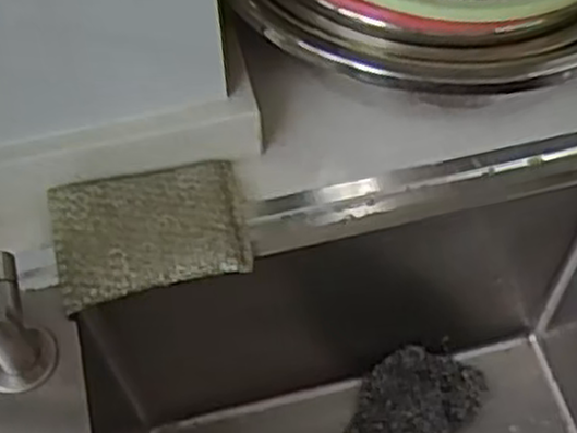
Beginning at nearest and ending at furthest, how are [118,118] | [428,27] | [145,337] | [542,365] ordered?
1. [428,27]
2. [118,118]
3. [145,337]
4. [542,365]

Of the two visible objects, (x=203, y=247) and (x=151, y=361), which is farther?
(x=151, y=361)

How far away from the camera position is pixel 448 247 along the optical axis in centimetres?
60.2

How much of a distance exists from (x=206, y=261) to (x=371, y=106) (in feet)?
0.527

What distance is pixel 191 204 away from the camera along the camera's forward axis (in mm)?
543

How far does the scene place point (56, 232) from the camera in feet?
1.761

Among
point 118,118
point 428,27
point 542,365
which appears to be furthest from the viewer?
point 542,365

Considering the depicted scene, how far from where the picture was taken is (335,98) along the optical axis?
1.942 feet

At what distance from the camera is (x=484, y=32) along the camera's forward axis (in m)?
0.491

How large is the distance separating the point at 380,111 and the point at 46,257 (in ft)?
0.786

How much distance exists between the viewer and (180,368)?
2.149 ft

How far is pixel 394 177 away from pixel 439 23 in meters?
0.116

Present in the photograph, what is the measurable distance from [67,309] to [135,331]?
8.5 centimetres

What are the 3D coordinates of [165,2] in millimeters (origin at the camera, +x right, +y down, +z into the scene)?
(-69, -120, 490)

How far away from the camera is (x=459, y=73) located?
479mm

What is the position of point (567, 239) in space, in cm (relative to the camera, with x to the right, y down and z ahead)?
(20.0, 1.6, 62.2)

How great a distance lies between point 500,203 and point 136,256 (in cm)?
23.3

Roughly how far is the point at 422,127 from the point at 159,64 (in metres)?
0.186

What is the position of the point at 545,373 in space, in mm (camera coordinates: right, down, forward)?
(211, 129, 711)

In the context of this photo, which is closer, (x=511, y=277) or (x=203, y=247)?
(x=203, y=247)

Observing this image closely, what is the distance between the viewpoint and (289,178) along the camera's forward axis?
583mm

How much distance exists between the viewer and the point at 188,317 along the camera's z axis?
0.599 meters
